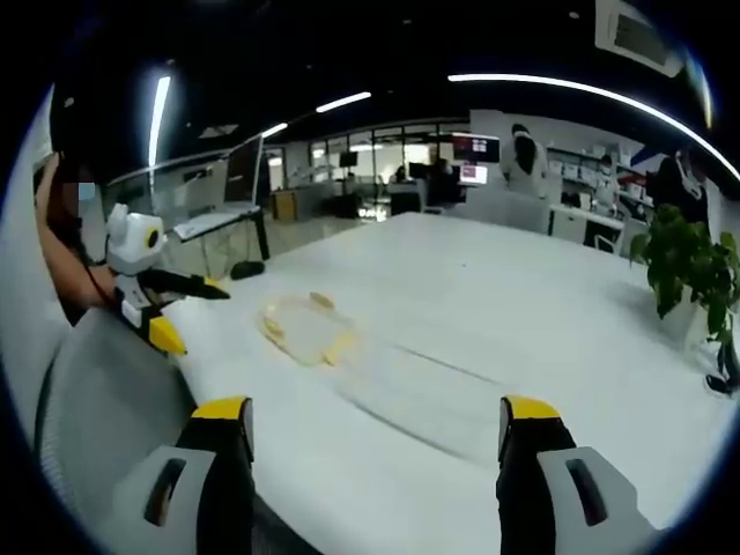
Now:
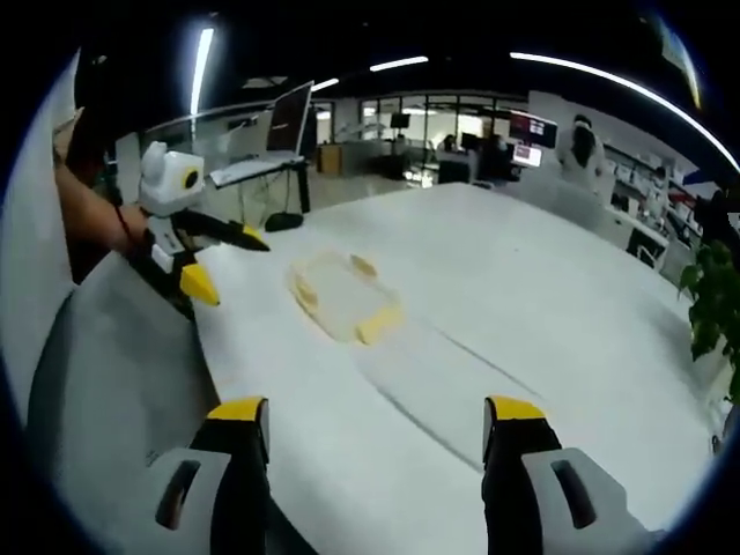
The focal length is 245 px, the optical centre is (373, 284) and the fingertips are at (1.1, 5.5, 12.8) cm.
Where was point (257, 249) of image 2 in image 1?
[220, 298]
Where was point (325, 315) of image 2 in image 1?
[292, 345]
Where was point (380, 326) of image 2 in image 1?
[343, 349]
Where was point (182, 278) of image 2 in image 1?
[150, 330]
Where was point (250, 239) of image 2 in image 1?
[212, 290]
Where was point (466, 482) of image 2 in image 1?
[458, 475]
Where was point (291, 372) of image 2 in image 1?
[269, 397]
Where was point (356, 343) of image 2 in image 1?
[324, 366]
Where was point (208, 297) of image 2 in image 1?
[176, 348]
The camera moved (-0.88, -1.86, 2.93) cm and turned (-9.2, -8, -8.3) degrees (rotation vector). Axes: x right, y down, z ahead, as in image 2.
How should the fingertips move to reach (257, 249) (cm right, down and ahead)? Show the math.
Same point in image 1: (220, 298)
Lens distortion: too large to triangulate
Depth by eye ≈ 29.1 cm
Right of the camera ≈ -15.2 cm
Down from the camera ≈ -4.6 cm
Offset = (right, down, depth) − fingertips = (-15.2, -4.6, 29.1) − (1.1, 5.5, 12.8) = (-16.3, -10.1, 16.3) cm
Between the fingers? no
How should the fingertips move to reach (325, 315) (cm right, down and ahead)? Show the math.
Same point in image 1: (292, 345)
Lens distortion: too large to triangulate
Depth by eye ≈ 31.4 cm
Right of the camera ≈ -6.3 cm
Down from the camera ≈ 4.0 cm
Offset = (right, down, depth) − fingertips = (-6.3, 4.0, 31.4) − (1.1, 5.5, 12.8) = (-7.4, -1.5, 18.6) cm
Between the fingers? no
